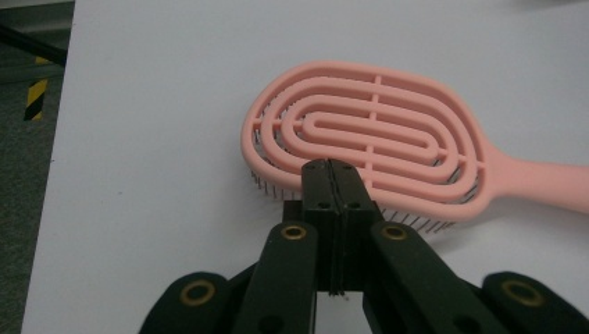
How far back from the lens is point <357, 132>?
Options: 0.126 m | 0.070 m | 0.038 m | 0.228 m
0.126 m
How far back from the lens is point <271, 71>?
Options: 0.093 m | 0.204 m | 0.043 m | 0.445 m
0.204 m
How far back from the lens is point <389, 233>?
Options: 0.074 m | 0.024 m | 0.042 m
0.074 m
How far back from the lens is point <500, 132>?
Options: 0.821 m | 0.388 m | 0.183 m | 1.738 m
0.183 m
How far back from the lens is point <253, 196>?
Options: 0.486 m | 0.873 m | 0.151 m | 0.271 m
0.151 m
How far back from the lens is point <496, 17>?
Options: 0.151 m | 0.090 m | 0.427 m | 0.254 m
0.254 m
